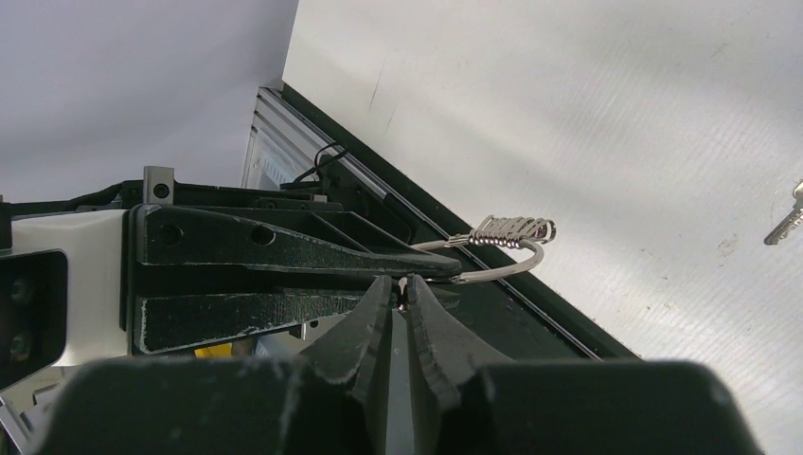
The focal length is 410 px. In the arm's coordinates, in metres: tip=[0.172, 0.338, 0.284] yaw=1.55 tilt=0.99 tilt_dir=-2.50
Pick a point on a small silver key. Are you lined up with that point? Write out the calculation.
Small silver key: at (776, 239)
Where the gripper would land if it went straight down: (450, 264)
Offset right in the image ≈ 0.099 m
Offset up in the image ≈ -0.009 m (measured parallel to the ground, though from here the point appears above the landing spot)
Image right, in the arm's axes = (cos(yaw), sin(yaw)) = (cos(1.55), sin(1.55)) = (0.021, 1.000)
Image up, in the arm's axes = (-sin(yaw), cos(yaw)) = (-1.000, 0.021)
Move = offset right × image right + offset up × image up = 0.099 × (0.021, 1.000) + (-0.009) × (-1.000, 0.021) = (0.011, 0.099) m
New position = tip + move = (0.172, 0.338) + (0.011, 0.099) = (0.183, 0.437) m
Length of the move = √(0.011² + 0.099²) = 0.100 m
Lined up (within 0.02 m)? 0.100 ≥ 0.02, so no
